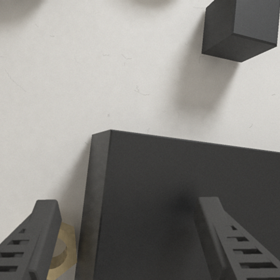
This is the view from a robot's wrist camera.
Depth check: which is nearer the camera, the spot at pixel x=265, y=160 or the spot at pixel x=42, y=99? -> spot at pixel x=265, y=160
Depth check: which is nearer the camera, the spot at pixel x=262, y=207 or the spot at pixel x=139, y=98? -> spot at pixel x=262, y=207
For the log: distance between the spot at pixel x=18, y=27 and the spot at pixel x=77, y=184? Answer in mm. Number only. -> 119
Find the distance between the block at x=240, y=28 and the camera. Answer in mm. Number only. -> 175
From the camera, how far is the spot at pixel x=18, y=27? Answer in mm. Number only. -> 167
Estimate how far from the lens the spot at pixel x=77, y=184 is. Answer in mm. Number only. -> 178
